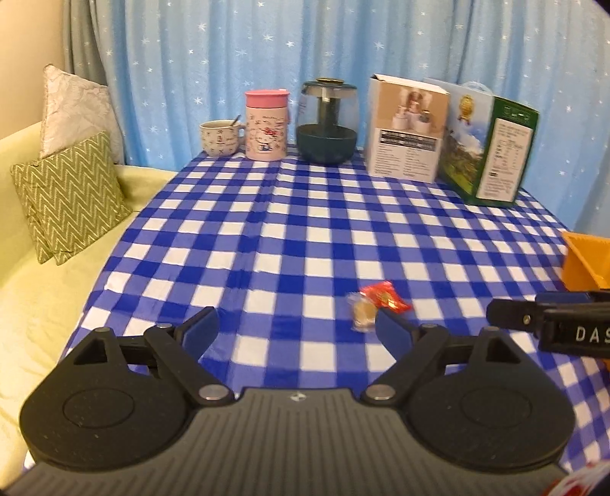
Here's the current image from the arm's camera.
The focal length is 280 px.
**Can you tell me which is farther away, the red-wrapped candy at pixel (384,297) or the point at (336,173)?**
the point at (336,173)

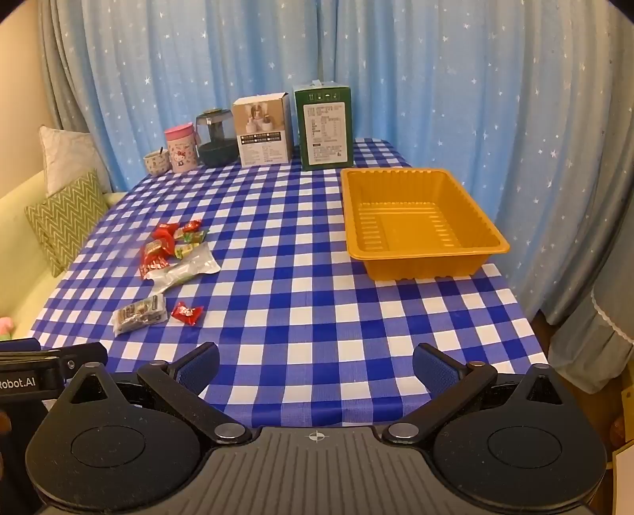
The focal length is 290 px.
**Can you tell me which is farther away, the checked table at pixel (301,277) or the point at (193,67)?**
the point at (193,67)

